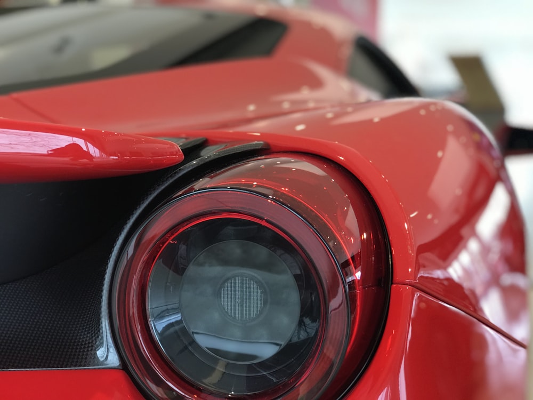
the circular light element @ column 233, row 303 how wide
A) 0.082 meters B) 0.205 meters C) 0.323 meters D) 0.130 meters
D

